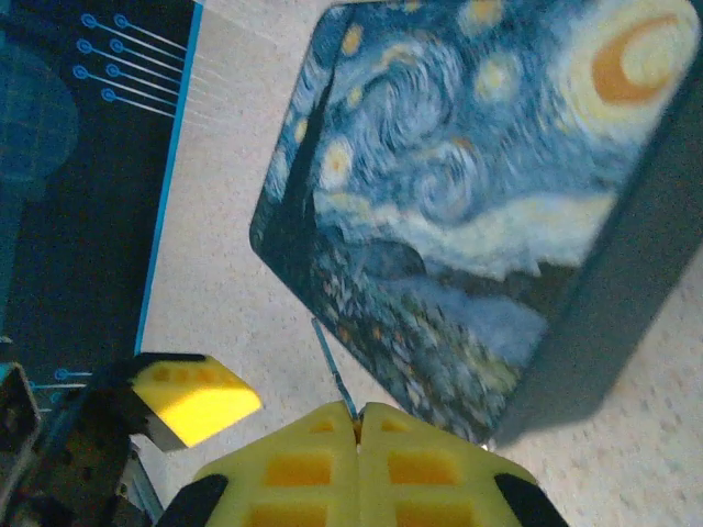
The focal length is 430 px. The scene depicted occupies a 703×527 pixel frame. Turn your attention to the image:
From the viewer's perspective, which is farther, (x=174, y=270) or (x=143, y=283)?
(x=143, y=283)

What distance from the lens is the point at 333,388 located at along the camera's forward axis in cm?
28.3

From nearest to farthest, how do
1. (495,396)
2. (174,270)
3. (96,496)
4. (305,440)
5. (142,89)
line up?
(305,440), (495,396), (96,496), (174,270), (142,89)

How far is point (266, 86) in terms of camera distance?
0.424 metres

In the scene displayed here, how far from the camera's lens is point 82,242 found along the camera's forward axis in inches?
25.58

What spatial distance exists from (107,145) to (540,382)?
28.38 inches

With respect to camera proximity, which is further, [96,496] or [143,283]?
[143,283]

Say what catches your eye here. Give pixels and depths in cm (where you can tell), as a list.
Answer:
- key (332, 374)
- tin (461, 220): 12.8 cm

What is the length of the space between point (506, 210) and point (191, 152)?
21.72 inches

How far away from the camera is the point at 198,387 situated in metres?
0.223

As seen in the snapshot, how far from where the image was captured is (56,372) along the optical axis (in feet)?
2.137

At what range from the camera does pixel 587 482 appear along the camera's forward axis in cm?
16.0

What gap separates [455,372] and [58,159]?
2.288 feet

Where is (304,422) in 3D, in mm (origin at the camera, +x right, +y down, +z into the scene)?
(-9, 29, 82)

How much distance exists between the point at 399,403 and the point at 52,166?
681mm

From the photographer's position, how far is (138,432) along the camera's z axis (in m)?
0.237

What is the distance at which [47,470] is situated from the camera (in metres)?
0.184

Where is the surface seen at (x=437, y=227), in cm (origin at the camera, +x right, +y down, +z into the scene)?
(2.6, -1.3, 13.5)
